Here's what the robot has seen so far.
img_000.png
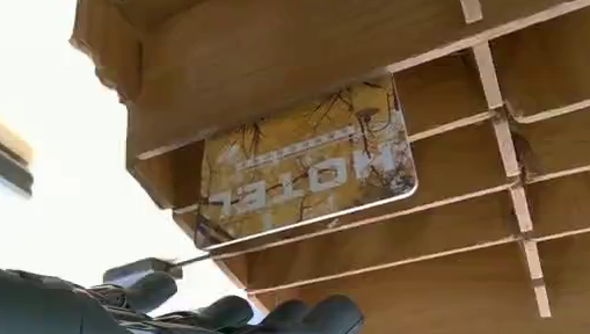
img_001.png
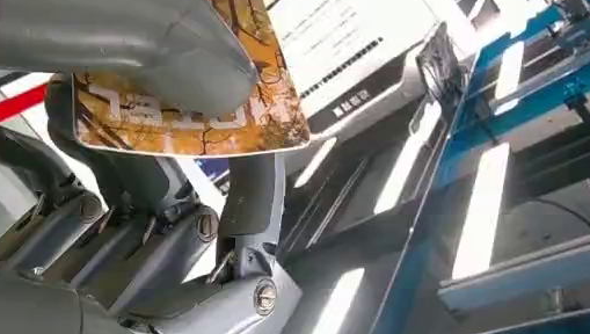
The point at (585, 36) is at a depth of 152.6in.
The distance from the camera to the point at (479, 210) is 119.5in.
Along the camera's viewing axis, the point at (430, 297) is 109.7in out.
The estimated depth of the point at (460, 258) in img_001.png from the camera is 107.9in.
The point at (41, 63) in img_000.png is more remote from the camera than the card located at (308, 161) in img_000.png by 4.0in.
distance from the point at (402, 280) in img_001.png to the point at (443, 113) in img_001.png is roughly 95.0in
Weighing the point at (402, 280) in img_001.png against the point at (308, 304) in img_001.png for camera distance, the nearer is the point at (402, 280) in img_001.png.
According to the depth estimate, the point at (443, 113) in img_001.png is 190.0in from the camera.
